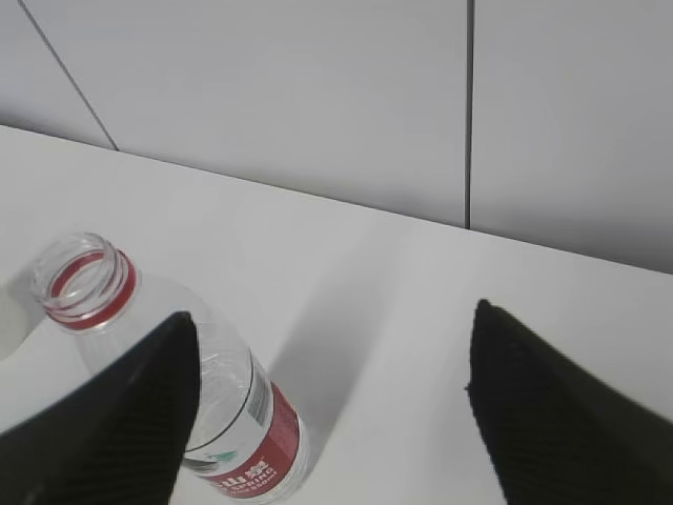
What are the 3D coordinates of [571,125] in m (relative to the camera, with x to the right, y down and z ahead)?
(0.149, -0.069, 0.333)

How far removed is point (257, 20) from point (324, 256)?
187 mm

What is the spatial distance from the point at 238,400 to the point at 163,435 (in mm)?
143

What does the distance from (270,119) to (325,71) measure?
8.5 centimetres

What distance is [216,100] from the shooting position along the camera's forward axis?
450mm

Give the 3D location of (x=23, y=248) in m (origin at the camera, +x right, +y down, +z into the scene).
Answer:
(-0.308, 0.015, 0.509)

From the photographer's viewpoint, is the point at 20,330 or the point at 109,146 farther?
the point at 109,146

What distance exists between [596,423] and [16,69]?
633 mm

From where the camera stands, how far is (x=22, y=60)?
1.720 feet

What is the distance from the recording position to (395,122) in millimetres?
388

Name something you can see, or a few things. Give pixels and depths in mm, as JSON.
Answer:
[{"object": "bottle", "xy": [223, 387], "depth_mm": 228}]

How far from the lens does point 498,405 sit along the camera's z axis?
4.06 inches

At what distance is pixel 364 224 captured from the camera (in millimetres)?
445

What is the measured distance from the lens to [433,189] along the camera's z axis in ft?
1.412

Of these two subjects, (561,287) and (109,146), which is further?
(109,146)

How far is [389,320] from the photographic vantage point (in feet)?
1.257

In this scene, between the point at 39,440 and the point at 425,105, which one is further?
the point at 425,105

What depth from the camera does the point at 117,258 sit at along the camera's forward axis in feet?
0.590
